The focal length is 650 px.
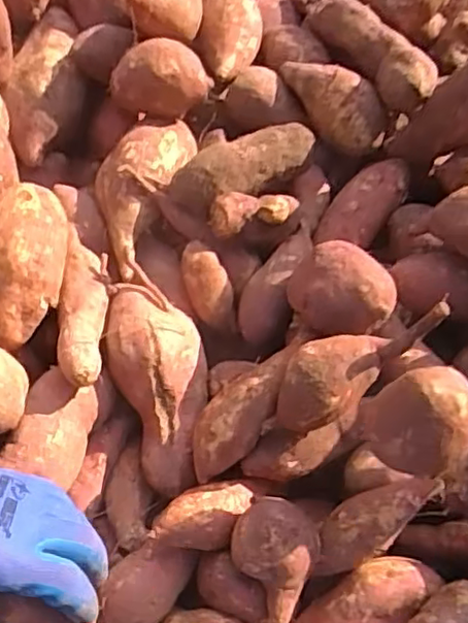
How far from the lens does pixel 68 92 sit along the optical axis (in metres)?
0.671

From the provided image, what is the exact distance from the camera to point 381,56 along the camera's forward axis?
0.649 meters

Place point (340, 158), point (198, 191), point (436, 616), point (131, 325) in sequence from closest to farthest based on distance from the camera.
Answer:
1. point (436, 616)
2. point (131, 325)
3. point (198, 191)
4. point (340, 158)

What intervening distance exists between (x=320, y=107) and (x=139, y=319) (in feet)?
0.858

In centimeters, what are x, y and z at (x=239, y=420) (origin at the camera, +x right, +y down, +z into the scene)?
(0.4, 8.5, 50.2)

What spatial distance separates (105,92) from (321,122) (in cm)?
20.1

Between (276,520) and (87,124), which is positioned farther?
(87,124)

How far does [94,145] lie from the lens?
697 millimetres

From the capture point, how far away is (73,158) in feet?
2.300

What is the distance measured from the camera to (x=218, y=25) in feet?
2.233

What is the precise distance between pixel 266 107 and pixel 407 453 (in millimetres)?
395

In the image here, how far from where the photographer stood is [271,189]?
24.28 inches

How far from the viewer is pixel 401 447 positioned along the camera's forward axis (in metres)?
0.395

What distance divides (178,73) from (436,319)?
32.0 centimetres

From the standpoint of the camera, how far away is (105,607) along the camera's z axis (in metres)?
0.475

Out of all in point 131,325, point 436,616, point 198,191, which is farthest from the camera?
point 198,191

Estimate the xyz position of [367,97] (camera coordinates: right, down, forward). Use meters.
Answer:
(0.110, -0.174, 0.643)

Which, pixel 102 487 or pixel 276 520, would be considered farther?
pixel 102 487

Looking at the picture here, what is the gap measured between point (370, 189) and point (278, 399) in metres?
0.221

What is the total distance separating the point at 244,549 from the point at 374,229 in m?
0.303

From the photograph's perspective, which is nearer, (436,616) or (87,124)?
(436,616)

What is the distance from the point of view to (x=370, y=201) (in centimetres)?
61.0

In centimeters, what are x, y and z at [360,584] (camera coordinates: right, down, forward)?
(9.6, 20.3, 46.9)
